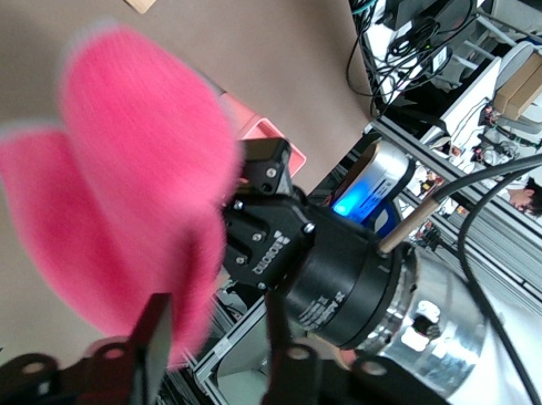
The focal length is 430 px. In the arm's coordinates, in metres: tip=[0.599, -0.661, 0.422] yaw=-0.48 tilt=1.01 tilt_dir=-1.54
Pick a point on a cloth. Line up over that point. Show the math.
Cloth: at (130, 185)
Where the gripper would land: (164, 248)
Error right in the picture ~ 0.002 m
Error up in the picture ~ 0.018 m
Picture right, in the arm's axes = (cos(yaw), sin(yaw)) = (cos(-0.48), sin(-0.48)) = (0.887, -0.462)
Picture up, in the arm's axes = (-sin(yaw), cos(yaw)) = (0.462, 0.887)
Move = error right * picture right + error up * picture up = 0.002 * (0.887, -0.462) + 0.018 * (0.462, 0.887) = (0.010, 0.015) m
Target = tip + move = (0.599, -0.661) + (0.010, 0.015) = (0.609, -0.646) m
Distance to move = sqrt(0.010**2 + 0.015**2) = 0.018 m
Already lined up (within 0.02 m)? 0.018 < 0.02, so yes
